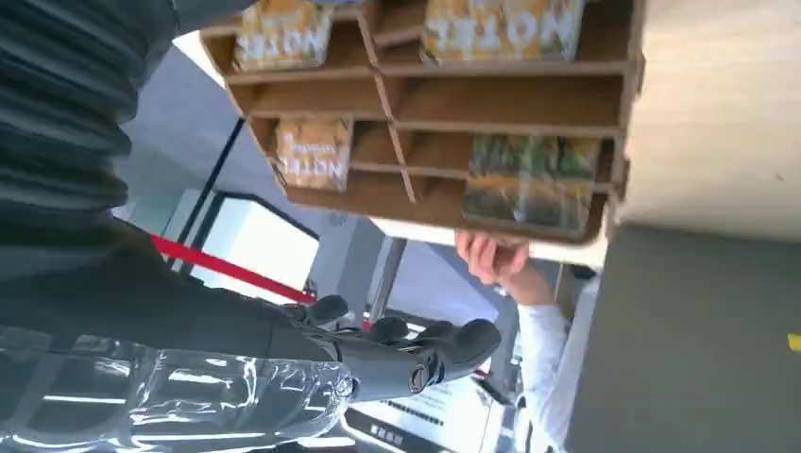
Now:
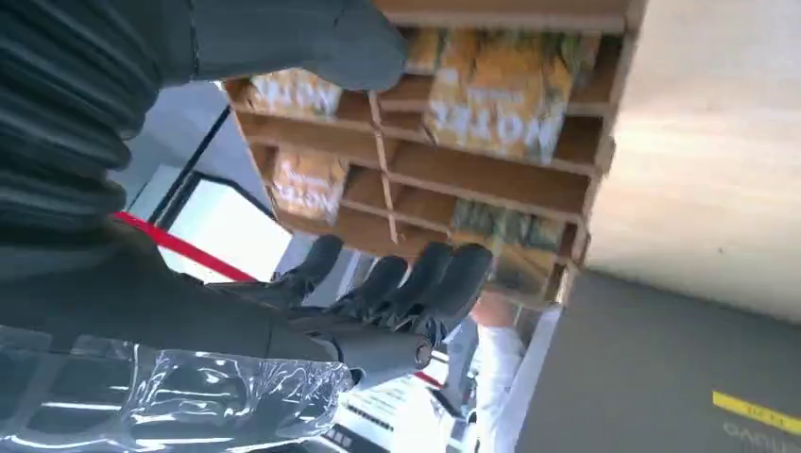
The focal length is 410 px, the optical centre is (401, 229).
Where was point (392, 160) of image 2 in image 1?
[397, 107]
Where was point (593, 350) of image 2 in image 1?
[644, 306]
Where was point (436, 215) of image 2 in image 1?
[453, 162]
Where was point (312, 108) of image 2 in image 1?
[301, 54]
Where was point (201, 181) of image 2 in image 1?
[225, 200]
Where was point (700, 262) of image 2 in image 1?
[755, 195]
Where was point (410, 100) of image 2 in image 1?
[406, 28]
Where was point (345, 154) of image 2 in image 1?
[347, 110]
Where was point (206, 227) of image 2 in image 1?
[237, 246]
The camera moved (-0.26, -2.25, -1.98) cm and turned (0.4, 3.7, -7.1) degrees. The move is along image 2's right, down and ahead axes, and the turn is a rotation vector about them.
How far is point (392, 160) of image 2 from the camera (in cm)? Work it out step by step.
Match in image 1: (397, 107)
Lens distortion: small
With the camera's turn undone = (397, 107) rotated by (-0.4, -3.7, 7.1) degrees = (386, 109)
Disparity in y = 109 - 160 = -51 px
Pixels from centre = 109 - 229 = -120 px
Depth = (focal length * move down - pixels from centre * move ahead) / disparity = (410 * (-2.25) - (-120) * (-1.98)) / (-51) = (-922.5 - 237.6) / (-51) = -1160.1 / (-51) = 22.7 cm
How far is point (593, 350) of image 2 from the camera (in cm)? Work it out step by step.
Match in image 1: (644, 306)
Lens distortion: small
With the camera's turn undone = (644, 306) rotated by (-0.4, -3.7, 7.1) degrees = (599, 333)
Disparity in y = 333 - 350 = -17 px
Pixels from centre = 333 - 229 = 104 px
Depth = (focal length * move down - pixels from centre * move ahead) / disparity = (410 * (-2.25) - 104 * (-1.98)) / (-17) = (-922.5 - (-205.92)) / (-17) = -716.58 / (-17) = 42.2 cm
